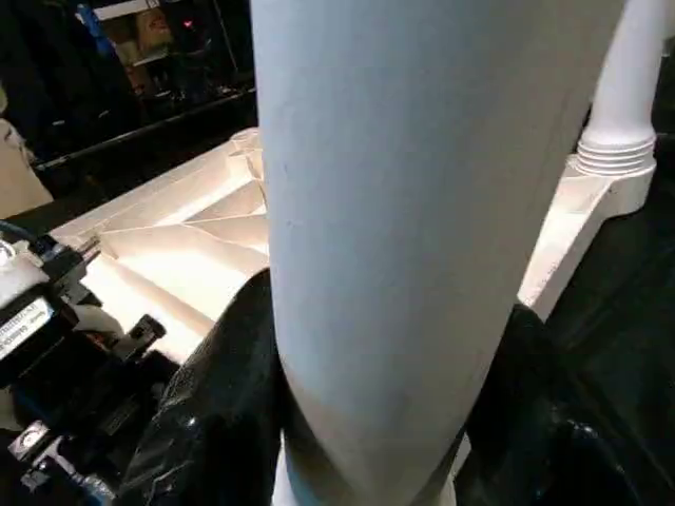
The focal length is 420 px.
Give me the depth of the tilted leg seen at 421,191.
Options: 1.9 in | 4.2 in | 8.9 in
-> 1.9 in
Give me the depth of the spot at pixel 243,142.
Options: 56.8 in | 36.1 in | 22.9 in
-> 22.9 in
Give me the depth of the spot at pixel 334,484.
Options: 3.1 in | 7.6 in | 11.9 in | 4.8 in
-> 3.1 in
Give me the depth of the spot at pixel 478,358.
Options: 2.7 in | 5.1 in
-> 2.7 in
